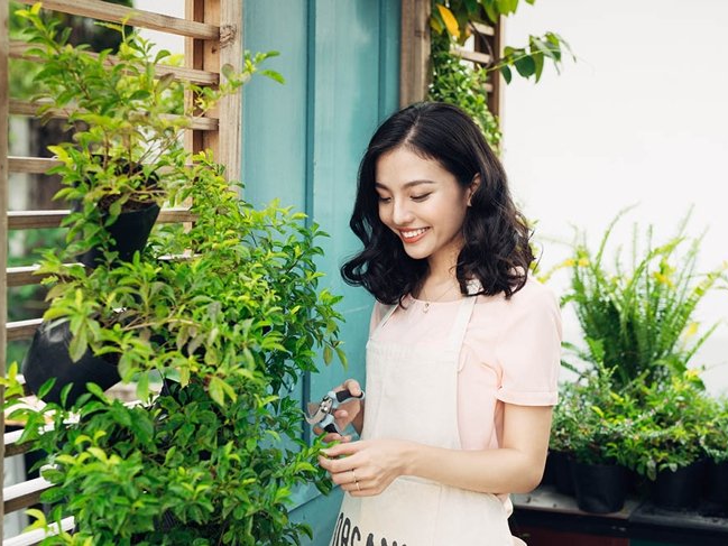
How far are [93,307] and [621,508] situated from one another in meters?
2.53

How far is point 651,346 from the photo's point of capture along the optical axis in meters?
3.89

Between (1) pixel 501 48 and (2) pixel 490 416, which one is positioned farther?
(1) pixel 501 48

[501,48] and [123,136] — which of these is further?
[501,48]

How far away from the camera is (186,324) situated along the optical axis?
56.3 inches

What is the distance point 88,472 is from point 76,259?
15.5 inches

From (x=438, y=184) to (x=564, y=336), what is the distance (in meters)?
4.63

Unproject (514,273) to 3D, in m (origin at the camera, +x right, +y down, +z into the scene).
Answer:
(0.30, 0.00, 1.99)

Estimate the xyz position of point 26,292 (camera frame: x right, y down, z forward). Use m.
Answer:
(-2.96, 0.17, 8.66)

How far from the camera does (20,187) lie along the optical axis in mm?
8712

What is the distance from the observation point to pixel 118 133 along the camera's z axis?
146cm

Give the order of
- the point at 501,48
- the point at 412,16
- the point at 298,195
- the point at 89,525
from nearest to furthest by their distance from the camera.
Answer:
the point at 89,525
the point at 298,195
the point at 412,16
the point at 501,48

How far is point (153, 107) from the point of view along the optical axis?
1.48 metres

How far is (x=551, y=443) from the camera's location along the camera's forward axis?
3.60m

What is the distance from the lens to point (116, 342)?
1463 millimetres

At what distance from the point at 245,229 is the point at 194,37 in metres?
0.59

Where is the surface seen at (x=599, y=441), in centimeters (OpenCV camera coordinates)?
(84, 60, 349)

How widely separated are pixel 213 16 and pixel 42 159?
0.68 m

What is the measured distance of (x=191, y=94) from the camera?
2.22m

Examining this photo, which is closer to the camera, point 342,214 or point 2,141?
point 2,141

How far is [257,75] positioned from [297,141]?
0.29m

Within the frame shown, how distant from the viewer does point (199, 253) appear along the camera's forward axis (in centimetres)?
185

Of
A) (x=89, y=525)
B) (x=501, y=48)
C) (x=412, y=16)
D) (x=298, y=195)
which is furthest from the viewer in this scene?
(x=501, y=48)
